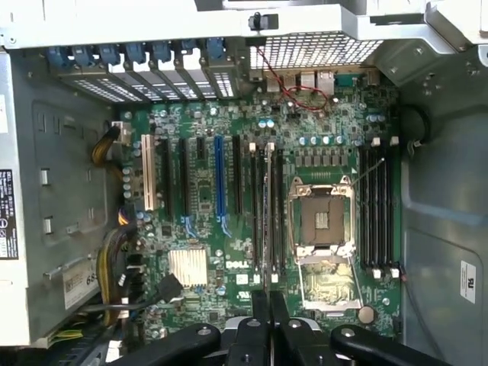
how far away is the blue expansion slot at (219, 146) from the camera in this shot Estimated at 0.341 meters.
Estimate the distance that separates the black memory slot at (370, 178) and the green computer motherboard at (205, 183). Somewhere around 0.191 meters.
